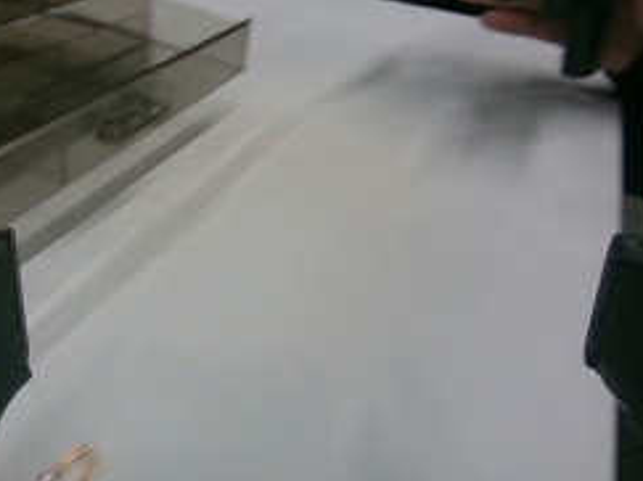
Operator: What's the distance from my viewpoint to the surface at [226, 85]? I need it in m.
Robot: I'd say 0.384 metres.
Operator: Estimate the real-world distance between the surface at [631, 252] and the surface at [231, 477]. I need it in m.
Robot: Straight line: 0.127 metres.
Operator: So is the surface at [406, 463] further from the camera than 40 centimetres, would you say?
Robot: No
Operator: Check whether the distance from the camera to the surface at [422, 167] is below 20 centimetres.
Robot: No
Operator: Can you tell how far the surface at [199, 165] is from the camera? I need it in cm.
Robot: It's about 30.0 centimetres away.
